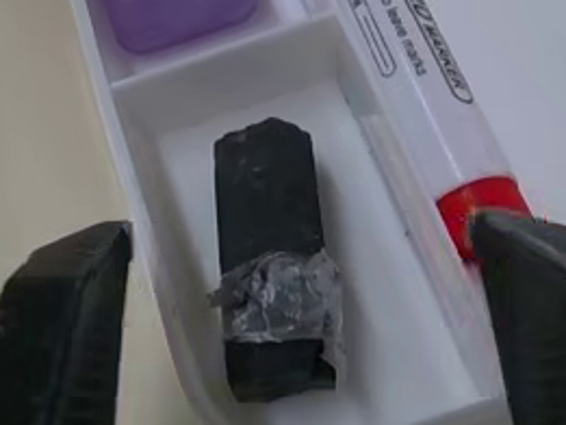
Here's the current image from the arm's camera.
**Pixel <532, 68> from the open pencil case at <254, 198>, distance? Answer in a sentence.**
The direct distance between pixel <532, 68> and the open pencil case at <254, 198> works out to 53 millimeters.

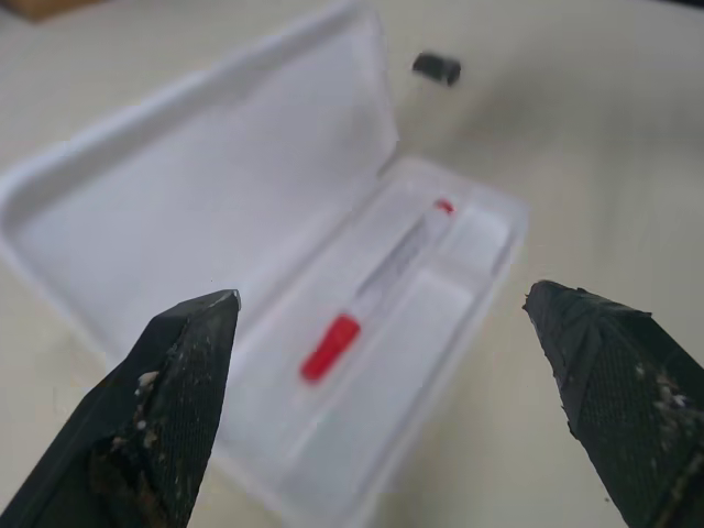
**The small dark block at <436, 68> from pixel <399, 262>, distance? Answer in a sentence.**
The direct distance between the small dark block at <436, 68> and pixel <399, 262> works out to 212 millimeters.

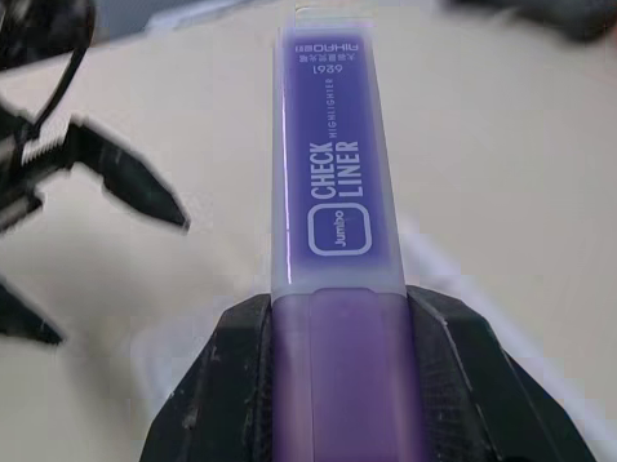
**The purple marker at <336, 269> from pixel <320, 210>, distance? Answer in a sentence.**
The direct distance between the purple marker at <336, 269> and pixel <320, 210> works out to 13 millimeters.

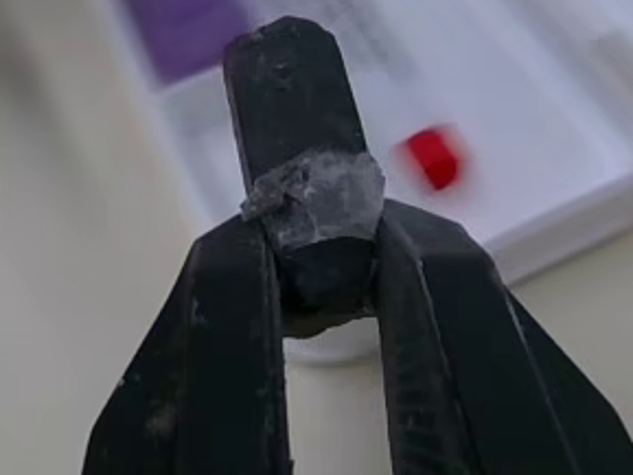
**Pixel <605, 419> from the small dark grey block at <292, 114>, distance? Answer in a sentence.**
The direct distance between pixel <605, 419> and the small dark grey block at <292, 114> works out to 52 millimeters.

